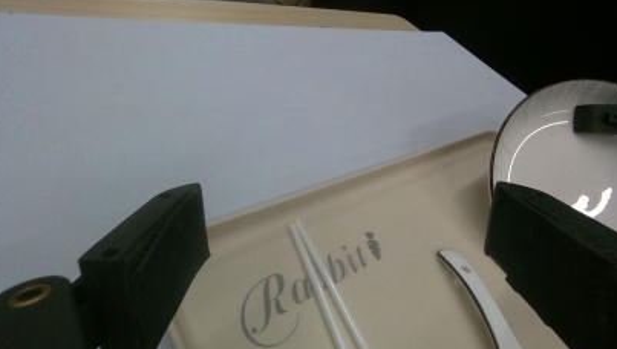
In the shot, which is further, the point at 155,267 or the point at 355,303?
the point at 355,303

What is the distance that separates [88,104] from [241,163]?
0.106m

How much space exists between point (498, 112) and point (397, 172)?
254mm

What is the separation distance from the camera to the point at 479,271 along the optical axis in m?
0.226

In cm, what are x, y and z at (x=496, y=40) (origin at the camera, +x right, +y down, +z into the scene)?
(52.7, -37.5, 91.5)

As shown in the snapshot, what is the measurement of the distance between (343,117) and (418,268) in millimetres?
152

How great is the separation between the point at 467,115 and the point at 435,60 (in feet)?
0.431

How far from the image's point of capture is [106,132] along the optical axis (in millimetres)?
208

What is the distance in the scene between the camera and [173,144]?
0.718 ft

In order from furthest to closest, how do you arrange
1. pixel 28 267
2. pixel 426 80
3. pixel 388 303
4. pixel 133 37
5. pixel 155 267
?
pixel 426 80 > pixel 133 37 > pixel 388 303 > pixel 28 267 > pixel 155 267

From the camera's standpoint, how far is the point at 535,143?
0.273 m

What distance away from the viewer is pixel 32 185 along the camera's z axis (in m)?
0.171

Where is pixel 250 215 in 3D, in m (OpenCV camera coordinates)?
(-0.033, 0.023, 0.187)

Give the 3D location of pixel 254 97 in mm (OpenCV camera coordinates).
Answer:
(-45, -65, 282)

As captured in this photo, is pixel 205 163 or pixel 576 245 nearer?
pixel 576 245

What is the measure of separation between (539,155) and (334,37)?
27.0 cm

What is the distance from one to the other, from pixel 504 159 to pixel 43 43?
14.30 inches

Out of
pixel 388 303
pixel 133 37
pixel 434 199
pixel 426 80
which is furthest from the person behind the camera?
pixel 426 80

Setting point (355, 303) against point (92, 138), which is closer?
point (355, 303)

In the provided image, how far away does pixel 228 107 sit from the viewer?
0.262m

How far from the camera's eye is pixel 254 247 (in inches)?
7.19

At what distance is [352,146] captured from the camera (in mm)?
280

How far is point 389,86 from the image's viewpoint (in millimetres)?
379
